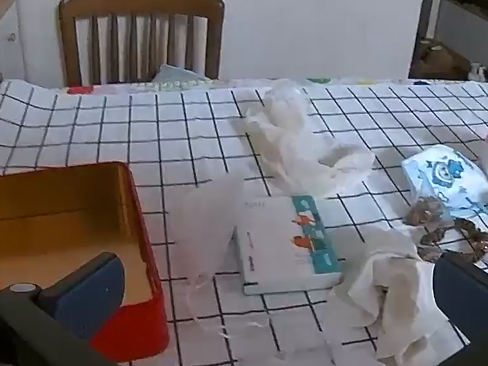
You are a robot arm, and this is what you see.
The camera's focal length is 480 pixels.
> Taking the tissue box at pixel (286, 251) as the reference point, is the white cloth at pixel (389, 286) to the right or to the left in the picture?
right
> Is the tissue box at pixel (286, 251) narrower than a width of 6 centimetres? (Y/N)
N.
